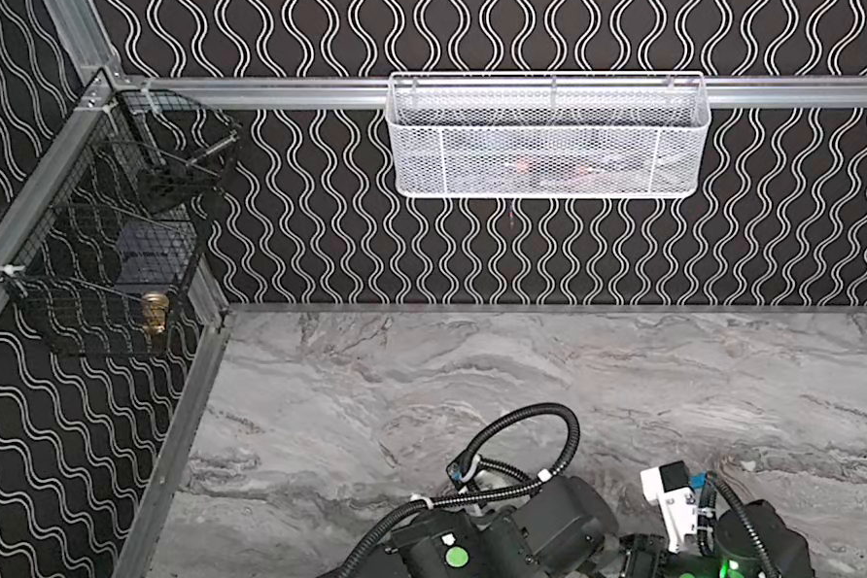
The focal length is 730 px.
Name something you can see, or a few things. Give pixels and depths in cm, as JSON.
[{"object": "brass object in black basket", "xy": [155, 301], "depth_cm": 82.8}]
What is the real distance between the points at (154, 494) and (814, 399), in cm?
99.6
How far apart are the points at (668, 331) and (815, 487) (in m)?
0.34
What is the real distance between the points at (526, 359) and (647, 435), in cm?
22.7
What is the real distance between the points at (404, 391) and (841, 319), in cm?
72.7
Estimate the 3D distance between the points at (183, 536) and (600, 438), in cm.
58.9
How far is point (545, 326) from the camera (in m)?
1.20
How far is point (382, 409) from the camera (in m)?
1.09
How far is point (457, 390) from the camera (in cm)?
112.0
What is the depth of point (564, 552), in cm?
54.3
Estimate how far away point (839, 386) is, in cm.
113.2
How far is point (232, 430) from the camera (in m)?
1.07
